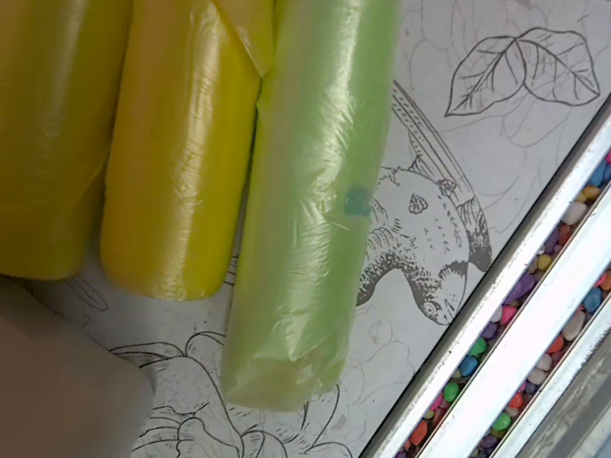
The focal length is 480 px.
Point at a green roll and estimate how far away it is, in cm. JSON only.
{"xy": [326, 86], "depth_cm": 16.9}
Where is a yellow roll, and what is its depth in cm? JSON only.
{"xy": [197, 63], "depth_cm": 16.6}
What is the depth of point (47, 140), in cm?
17.5
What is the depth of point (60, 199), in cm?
18.2
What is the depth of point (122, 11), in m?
0.176
